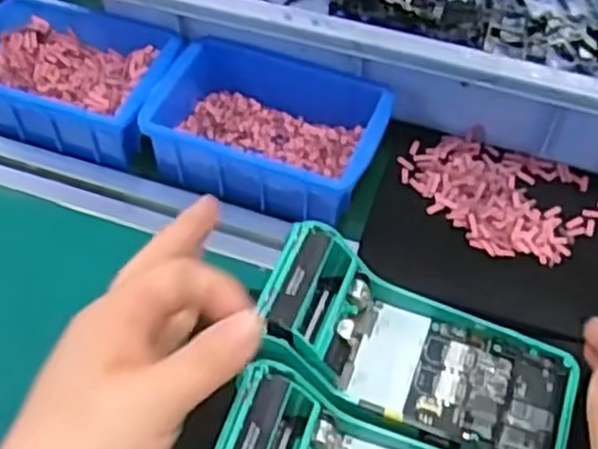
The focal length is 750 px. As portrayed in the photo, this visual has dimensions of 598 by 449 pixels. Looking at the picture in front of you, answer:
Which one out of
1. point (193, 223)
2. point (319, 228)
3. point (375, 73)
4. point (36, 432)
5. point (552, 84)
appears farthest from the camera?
point (375, 73)

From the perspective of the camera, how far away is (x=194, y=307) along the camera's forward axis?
0.31 meters

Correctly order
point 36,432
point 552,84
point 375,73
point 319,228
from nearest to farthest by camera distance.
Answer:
point 36,432
point 319,228
point 552,84
point 375,73

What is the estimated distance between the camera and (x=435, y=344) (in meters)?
0.42

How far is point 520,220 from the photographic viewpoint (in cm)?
47.5

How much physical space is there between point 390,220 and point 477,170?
0.07 meters

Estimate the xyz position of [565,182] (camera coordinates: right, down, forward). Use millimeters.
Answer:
(176, -27, 507)

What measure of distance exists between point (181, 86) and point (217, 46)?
0.04m

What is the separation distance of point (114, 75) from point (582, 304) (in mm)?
342

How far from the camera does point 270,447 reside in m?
0.33

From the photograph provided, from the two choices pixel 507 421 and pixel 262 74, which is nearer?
pixel 507 421

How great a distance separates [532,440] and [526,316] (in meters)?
0.08

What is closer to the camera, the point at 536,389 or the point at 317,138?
the point at 536,389

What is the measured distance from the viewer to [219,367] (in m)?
0.29

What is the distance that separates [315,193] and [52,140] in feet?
0.60

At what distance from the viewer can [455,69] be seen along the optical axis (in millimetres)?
468

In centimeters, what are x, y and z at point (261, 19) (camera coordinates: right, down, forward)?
(-2.5, -13.0, 49.1)

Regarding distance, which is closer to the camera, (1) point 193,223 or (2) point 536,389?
(1) point 193,223

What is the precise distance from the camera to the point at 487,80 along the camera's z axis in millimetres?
460

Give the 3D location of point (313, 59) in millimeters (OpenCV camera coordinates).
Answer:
(9, -109, 511)

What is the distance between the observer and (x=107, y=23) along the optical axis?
546mm

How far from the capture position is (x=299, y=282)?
373mm

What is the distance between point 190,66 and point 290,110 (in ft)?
0.25
